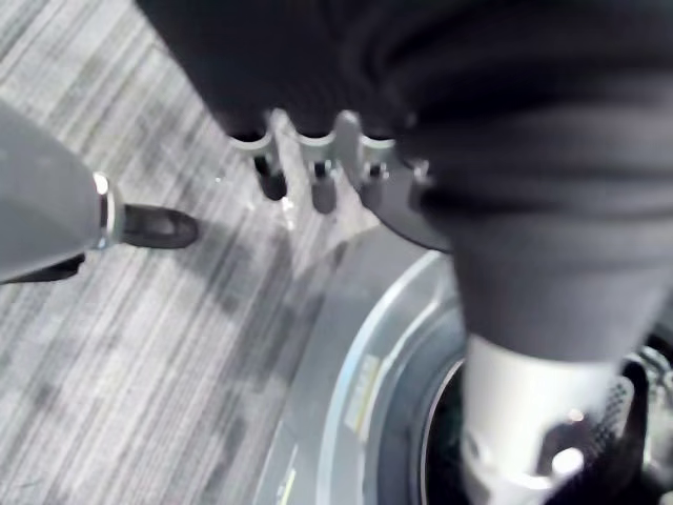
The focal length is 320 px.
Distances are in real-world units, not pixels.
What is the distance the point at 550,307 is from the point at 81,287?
1.999 feet

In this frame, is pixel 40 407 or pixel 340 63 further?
pixel 40 407

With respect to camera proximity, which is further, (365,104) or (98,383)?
(98,383)

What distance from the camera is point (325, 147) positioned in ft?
0.449

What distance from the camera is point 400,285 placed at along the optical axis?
441mm

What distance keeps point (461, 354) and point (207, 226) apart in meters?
0.465

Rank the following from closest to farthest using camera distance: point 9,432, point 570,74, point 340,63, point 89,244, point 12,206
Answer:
point 570,74 → point 340,63 → point 12,206 → point 89,244 → point 9,432

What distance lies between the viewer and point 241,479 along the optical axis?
1.848 feet

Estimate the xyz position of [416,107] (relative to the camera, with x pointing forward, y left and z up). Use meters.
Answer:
(0.060, -0.014, 0.029)

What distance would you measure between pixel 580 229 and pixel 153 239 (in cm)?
58.5

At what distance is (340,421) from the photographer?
1.388 ft

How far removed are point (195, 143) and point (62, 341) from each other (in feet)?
1.235

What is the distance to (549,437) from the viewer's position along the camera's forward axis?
0.402ft

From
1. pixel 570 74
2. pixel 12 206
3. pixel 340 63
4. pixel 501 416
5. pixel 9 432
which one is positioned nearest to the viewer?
pixel 570 74

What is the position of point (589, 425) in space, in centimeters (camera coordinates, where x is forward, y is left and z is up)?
(13.1, -10.1, -6.8)

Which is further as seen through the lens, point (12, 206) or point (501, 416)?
point (12, 206)

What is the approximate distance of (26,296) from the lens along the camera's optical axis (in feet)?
1.496

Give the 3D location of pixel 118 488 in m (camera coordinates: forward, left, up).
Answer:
(0.483, 0.348, -0.347)

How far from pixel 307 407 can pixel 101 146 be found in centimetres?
53.2

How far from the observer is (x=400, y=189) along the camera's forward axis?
0.354 metres

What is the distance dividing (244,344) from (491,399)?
535mm

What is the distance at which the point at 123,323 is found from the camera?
19.86 inches

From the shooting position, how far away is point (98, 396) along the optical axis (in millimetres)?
483
